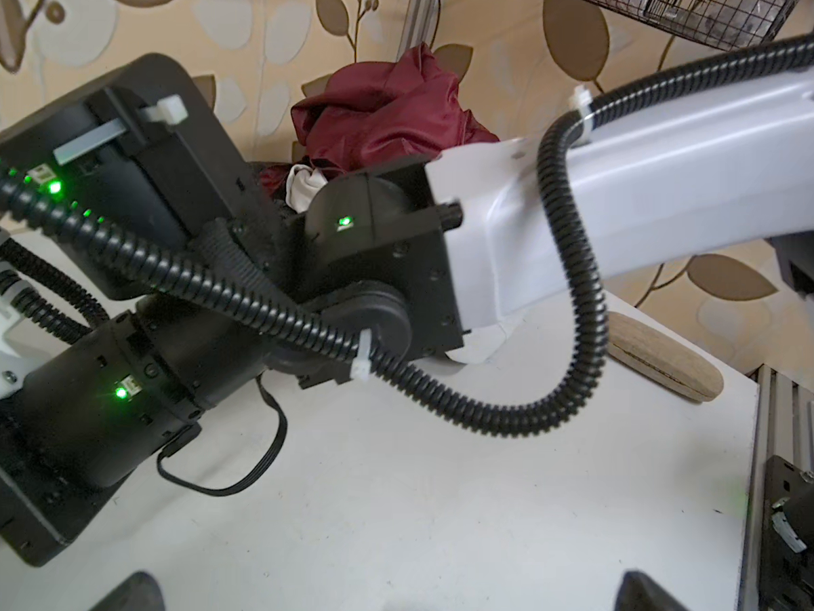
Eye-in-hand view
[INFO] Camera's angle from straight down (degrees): 55°
